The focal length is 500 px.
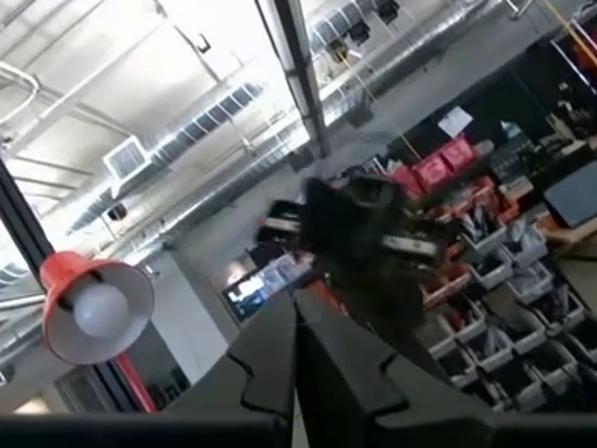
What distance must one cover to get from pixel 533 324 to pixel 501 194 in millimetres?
567

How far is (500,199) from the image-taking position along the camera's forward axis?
227.2 cm

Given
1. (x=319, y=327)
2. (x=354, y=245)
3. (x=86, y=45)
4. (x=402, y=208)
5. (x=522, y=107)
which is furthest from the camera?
(x=522, y=107)

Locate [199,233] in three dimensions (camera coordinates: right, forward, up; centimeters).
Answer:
(-109.0, 529.3, -10.1)

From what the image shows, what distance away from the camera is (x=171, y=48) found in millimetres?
3435

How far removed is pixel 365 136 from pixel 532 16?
6.080ft

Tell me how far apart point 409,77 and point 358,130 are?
709mm

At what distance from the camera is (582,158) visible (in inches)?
85.72

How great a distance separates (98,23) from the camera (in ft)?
9.30

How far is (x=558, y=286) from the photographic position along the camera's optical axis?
219.1cm

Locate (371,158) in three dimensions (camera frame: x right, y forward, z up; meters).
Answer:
(0.699, 4.945, 0.641)

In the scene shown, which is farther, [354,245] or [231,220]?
[231,220]

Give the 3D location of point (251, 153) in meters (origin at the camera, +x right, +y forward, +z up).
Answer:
(-0.504, 5.111, 0.728)

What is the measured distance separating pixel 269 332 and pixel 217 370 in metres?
0.02

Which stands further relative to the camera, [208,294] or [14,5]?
[208,294]

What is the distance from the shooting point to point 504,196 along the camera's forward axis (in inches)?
89.63

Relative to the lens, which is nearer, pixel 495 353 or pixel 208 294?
pixel 495 353

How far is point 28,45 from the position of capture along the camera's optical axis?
2.63 meters

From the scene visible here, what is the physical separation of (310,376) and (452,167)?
90.12 inches

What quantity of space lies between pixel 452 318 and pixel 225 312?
129.68 inches

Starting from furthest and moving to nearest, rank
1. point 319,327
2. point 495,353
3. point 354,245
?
point 495,353
point 354,245
point 319,327

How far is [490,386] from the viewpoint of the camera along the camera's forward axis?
2167 mm

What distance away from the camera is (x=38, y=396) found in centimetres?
497.4
